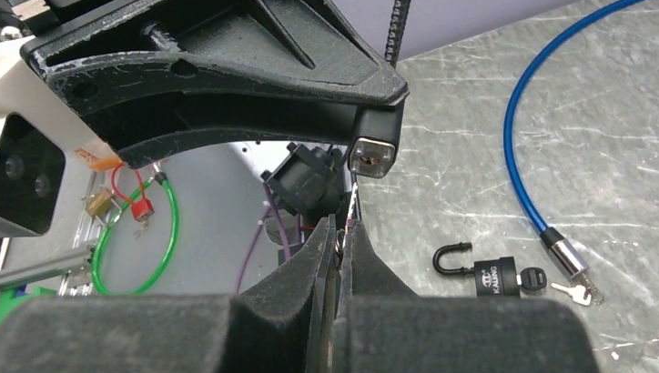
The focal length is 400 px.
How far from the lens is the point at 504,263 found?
1.482 ft

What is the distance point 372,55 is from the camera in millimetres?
153

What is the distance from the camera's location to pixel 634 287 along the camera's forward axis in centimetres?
41.0

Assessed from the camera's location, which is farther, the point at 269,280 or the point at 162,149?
the point at 162,149

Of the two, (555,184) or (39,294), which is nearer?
(555,184)

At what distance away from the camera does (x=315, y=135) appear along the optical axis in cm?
18.1

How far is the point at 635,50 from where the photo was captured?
53.1 cm

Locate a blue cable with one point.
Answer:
[510,134]

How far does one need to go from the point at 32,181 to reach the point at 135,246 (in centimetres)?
61.9

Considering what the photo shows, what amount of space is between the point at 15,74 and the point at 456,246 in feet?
1.530

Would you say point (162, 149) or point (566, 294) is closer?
point (162, 149)

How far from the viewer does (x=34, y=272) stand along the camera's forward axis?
78.2 centimetres

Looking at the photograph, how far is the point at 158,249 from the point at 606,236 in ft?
2.225

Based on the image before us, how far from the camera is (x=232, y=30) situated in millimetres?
155

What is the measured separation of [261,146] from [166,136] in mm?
308

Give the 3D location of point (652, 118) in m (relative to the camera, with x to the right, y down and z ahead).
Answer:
(0.422, -0.089, 0.480)

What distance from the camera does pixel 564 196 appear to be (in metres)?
0.482

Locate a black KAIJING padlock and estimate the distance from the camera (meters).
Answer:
(493, 277), 0.450 meters

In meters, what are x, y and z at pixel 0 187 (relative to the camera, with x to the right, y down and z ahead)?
(-0.121, 0.000, 0.154)
